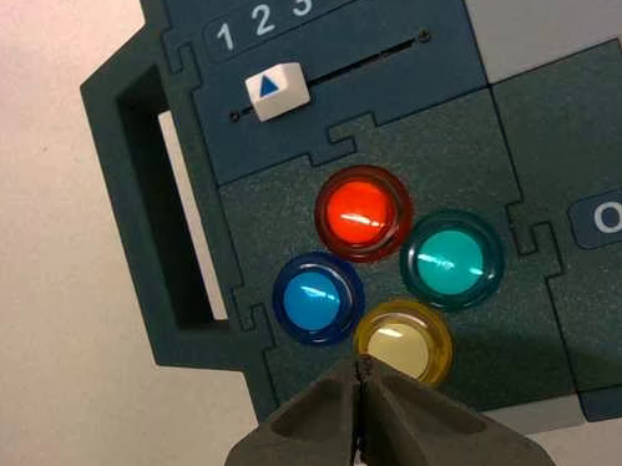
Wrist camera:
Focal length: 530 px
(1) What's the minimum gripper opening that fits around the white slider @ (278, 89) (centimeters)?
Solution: 1.9 cm.
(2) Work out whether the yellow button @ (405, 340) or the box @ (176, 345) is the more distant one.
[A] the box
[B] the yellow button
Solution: [A] the box
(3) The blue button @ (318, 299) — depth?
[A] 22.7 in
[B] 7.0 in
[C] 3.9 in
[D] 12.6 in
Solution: [B] 7.0 in
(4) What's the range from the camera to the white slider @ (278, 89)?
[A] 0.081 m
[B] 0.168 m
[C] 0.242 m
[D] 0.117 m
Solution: [B] 0.168 m
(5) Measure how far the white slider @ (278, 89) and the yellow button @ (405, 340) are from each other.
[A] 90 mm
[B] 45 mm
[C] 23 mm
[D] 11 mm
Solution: [A] 90 mm
